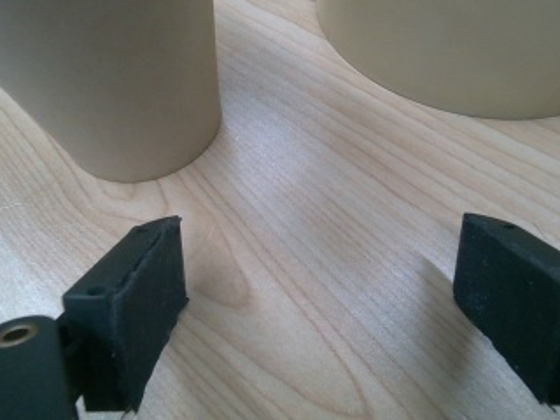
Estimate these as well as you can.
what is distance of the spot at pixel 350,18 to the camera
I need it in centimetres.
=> 13.5
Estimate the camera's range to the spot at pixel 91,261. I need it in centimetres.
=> 10.8
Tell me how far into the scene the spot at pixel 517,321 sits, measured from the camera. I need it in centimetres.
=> 6.6
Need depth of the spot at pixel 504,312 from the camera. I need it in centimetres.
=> 7.0
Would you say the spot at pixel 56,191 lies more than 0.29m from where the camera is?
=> no
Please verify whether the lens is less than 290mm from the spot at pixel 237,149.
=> yes
